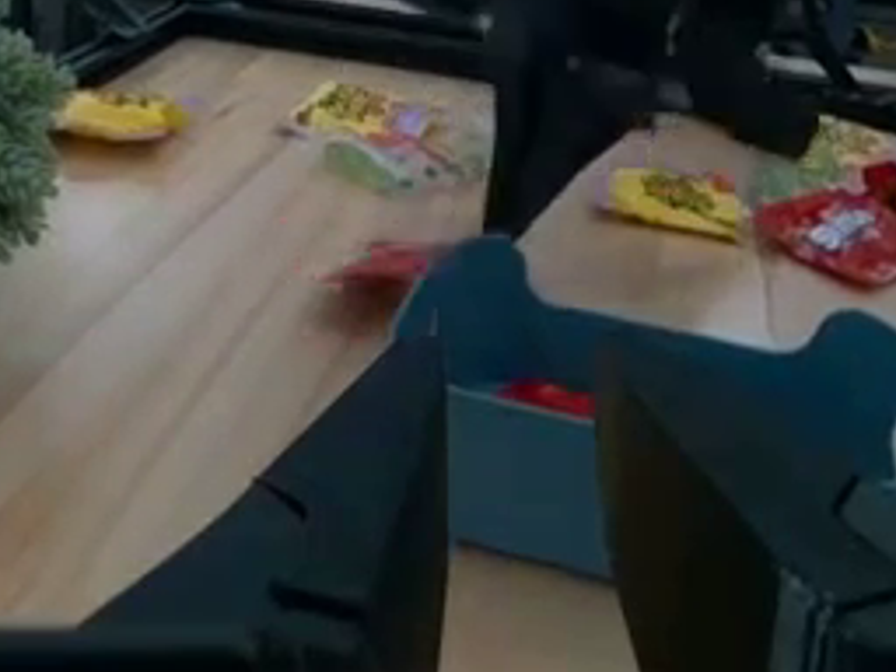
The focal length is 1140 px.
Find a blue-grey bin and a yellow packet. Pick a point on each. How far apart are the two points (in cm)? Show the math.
Blue-grey bin: pixel (845, 386), depth ≈ 37.8 cm
Yellow packet: pixel (684, 201), depth ≈ 58.2 cm
Difference in the image plane ≈ 6.1 cm
Depth difference = 58.2 - 37.8 = 20.4 cm
Distance = √(difference in the image plane² + depth difference²) = √(6.1² + 20.4²) = 21.3 cm
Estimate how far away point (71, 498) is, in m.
0.341
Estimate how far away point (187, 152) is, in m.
0.595
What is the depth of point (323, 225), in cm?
52.9
